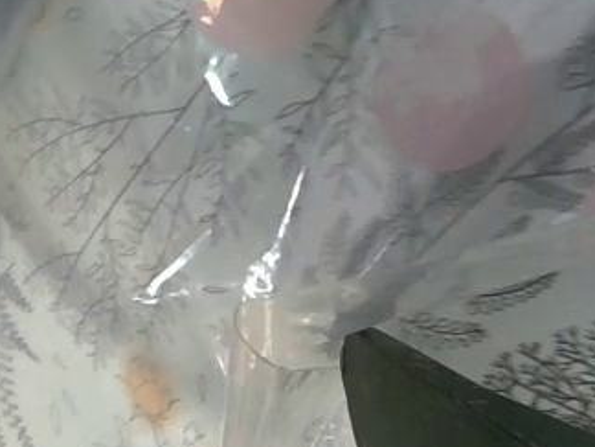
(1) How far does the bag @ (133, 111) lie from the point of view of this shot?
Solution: ~18.4 cm.
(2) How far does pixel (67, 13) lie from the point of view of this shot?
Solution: ~18.5 cm.
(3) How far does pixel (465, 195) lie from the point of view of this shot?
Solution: ~14.6 cm.
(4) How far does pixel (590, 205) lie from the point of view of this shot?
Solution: ~13.5 cm.
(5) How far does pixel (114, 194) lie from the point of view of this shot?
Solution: ~19.7 cm.
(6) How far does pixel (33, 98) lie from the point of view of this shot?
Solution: ~20.3 cm.
